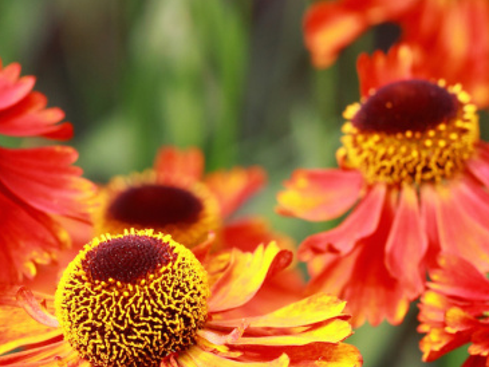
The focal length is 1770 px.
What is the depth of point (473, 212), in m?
0.264
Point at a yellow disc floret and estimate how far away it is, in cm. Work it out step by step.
Location: (131, 300)
Edges: (59, 326), (205, 276)
Apparent size = √((205 - 59)² + (326 - 276)²) = 154 px
Real size ≈ 2.0 cm
Depth = focal length · real size / apparent size = 1770 · 2.0 / 154 = 23.0 cm
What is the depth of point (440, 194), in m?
0.267
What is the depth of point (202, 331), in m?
0.233
